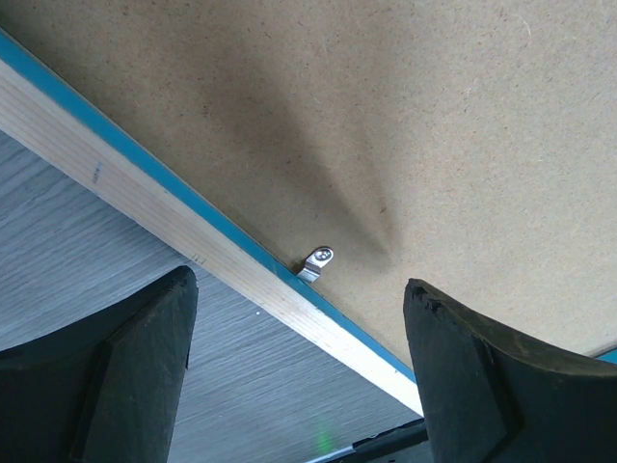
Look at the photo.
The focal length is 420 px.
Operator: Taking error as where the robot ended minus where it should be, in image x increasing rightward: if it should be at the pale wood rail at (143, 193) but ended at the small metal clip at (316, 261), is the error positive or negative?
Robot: Positive.
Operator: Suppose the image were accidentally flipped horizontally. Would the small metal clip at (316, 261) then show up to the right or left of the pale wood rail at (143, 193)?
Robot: Left.
